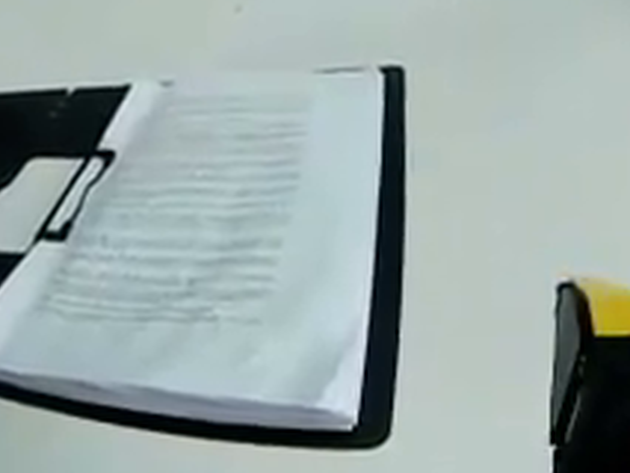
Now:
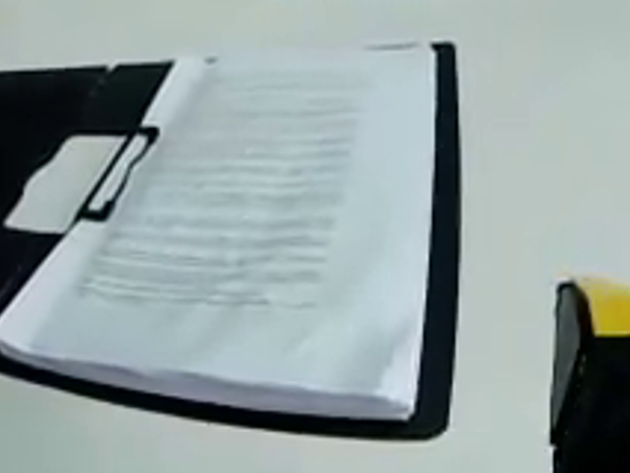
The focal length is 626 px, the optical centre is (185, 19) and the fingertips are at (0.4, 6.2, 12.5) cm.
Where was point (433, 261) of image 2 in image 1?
[377, 278]
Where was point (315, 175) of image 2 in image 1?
[263, 196]
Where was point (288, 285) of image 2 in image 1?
[237, 302]
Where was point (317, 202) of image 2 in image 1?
[266, 222]
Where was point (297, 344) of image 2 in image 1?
[247, 359]
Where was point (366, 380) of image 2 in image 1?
[311, 393]
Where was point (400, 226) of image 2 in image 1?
[345, 244]
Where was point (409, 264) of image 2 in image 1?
[353, 281]
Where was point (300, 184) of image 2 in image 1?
[249, 205]
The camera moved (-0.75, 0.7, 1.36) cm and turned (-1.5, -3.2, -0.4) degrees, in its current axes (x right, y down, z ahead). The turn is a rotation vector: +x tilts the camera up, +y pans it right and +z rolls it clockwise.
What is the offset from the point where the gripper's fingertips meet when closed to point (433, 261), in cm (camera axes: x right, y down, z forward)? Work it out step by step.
Same point in image 1: (377, 278)
Lens distortion: too large to triangulate
Depth ≈ 28.0 cm
Right of the camera ≈ 12.4 cm
Down from the camera ≈ 12.2 cm
Offset = (right, down, depth) - fingertips = (12.4, 12.2, 28.0) - (0.4, 6.2, 12.5) = (12.0, 6.0, 15.5) cm
If I closed now, would that point be between the fingertips? no
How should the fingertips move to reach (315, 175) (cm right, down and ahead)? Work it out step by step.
Same point in image 1: (263, 196)
Lens distortion: small
With the camera's turn undone = (263, 196) rotated by (1.5, 3.2, 0.4) degrees = (297, 181)
Parallax in x = 297 - 315 = -18 px
Pixels from centre = 297 - 185 = 112 px
Depth = (focal length · move right - pixels from centre · move ahead) / parallax = (626 · (-0.75) - 112 · 1.36) / (-18) = (-469.5 - 152.32) / (-18) = -621.82 / (-18) = 34.5 cm
Right of the camera ≈ 7.4 cm
Down from the camera ≈ 9.0 cm
Offset = (right, down, depth) - fingertips = (7.4, 9.0, 34.5) - (0.4, 6.2, 12.5) = (7.0, 2.8, 22.0) cm
If I closed now, would that point be between the fingertips? no
